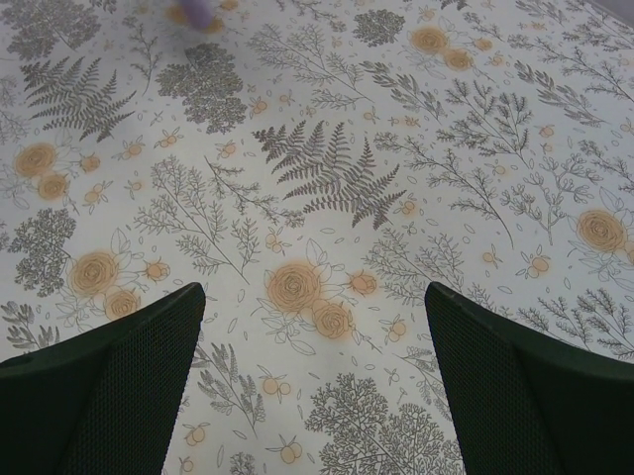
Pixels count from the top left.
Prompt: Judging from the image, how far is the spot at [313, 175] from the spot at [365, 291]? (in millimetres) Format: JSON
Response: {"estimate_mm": 118}

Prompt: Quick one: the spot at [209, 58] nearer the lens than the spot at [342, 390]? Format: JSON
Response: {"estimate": false}

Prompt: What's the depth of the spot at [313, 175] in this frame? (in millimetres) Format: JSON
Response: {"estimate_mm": 359}

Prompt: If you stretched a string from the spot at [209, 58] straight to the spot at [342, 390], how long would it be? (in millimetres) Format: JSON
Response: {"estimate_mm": 367}

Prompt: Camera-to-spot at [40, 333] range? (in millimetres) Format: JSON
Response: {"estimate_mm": 308}

